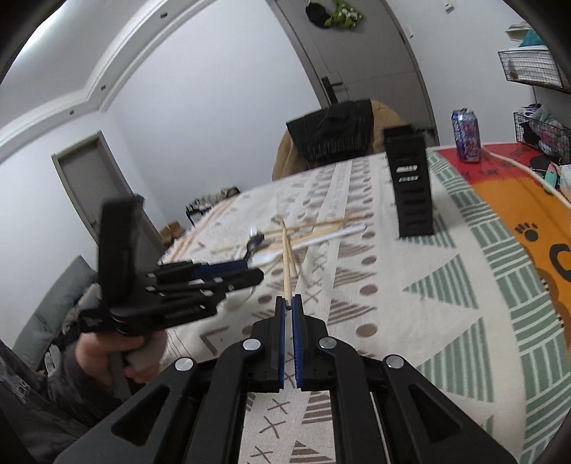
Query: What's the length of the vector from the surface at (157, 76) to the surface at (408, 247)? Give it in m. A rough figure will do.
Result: 2.55 m
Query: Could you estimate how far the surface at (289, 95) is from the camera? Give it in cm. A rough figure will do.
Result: 146 cm
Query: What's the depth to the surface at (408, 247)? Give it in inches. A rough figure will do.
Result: 9 in
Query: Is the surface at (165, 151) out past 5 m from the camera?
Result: no
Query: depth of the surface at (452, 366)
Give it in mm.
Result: 108 mm
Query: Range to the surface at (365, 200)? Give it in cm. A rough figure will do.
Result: 35 cm
